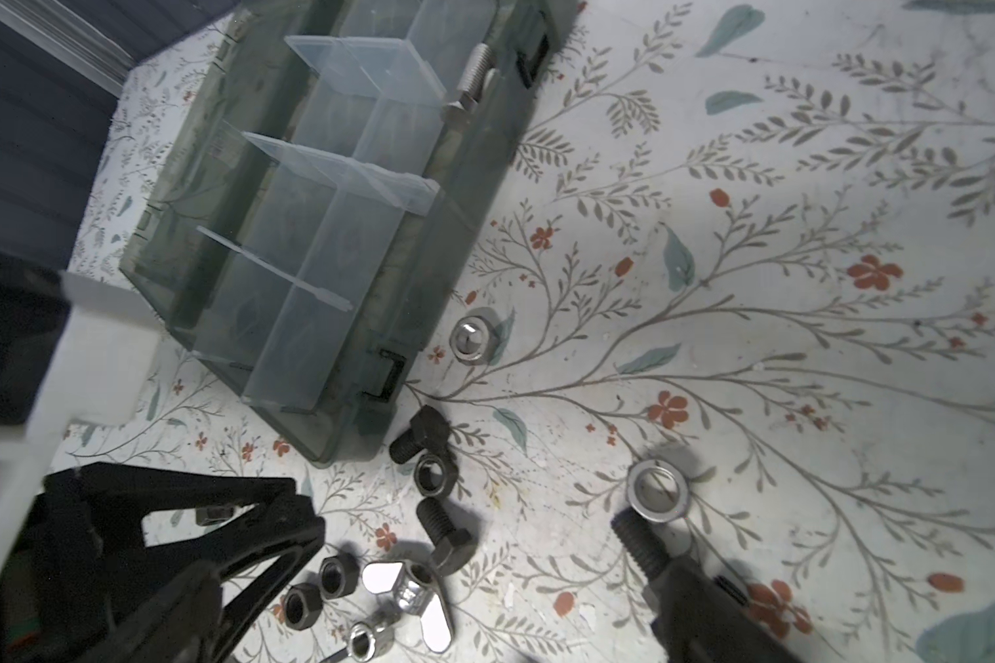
Suppose a bug flipped the camera feed horizontally. Would the round silver nut near (x=474, y=340) then show up to the right or left of the black screw near (x=631, y=529)?
1) right
2) left
Answer: 1
Would pushing the round silver nut near (x=474, y=340) to the left, as seen from the camera, move it toward the black screw near (x=631, y=529)?
1) no
2) yes
Answer: 1
